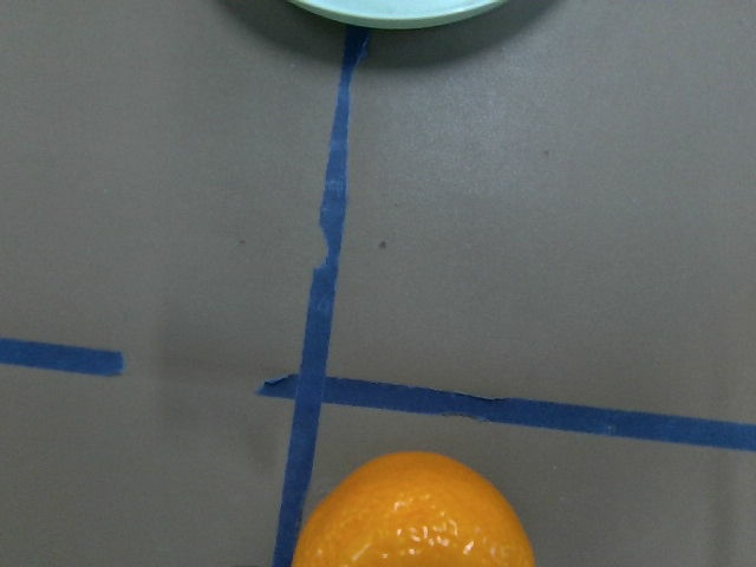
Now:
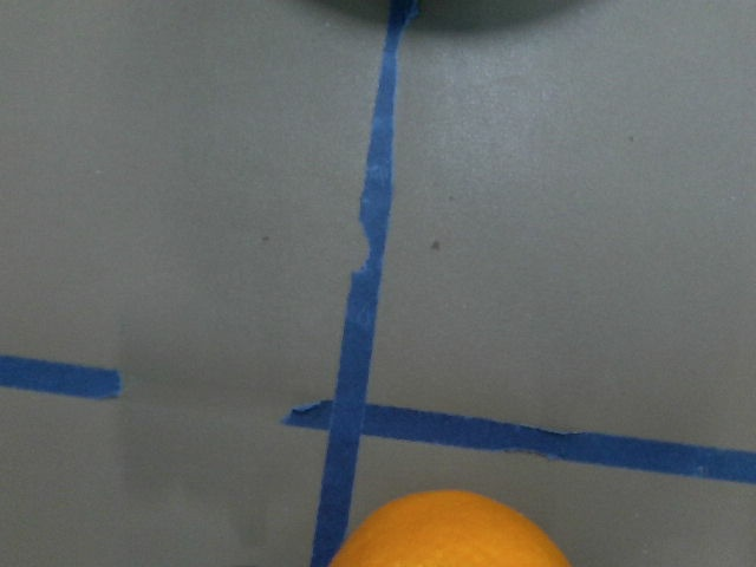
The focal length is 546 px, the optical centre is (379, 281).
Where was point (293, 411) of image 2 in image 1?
[265, 383]
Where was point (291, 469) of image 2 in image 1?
[264, 432]
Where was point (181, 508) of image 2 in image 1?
[173, 465]
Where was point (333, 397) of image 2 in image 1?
[299, 371]
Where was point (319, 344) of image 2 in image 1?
[287, 328]
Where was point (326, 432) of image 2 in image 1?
[293, 401]
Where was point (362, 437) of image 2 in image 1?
[322, 404]
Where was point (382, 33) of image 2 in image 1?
[337, 71]
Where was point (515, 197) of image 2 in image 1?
[449, 204]
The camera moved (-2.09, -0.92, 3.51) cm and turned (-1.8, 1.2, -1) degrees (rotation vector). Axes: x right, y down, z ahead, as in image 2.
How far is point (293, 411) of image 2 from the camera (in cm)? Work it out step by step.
In image 1: (265, 383)
Lens distortion: small
Corrected for the turn = (265, 383) rotated by (1.8, -1.2, 1) degrees = (252, 364)
Shift in y = 364 - 411 = -47 px
Pixels from centre = 364 - 281 = 83 px
Depth = (focal length * move down - pixels from centre * move ahead) / shift = (546 * (-0.92) - 83 * 3.51) / (-47) = (-502.32 - 291.33) / (-47) = -793.65 / (-47) = 16.9 cm
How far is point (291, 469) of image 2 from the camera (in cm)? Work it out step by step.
In image 1: (264, 432)
Lens distortion: small
Corrected for the turn = (264, 432) rotated by (1.8, -1.2, 1) degrees = (251, 412)
Shift in y = 412 - 469 = -57 px
Pixels from centre = 412 - 281 = 131 px
Depth = (focal length * move down - pixels from centre * move ahead) / shift = (546 * (-0.92) - 131 * 3.51) / (-57) = (-502.32 - 459.81) / (-57) = -962.13 / (-57) = 16.9 cm
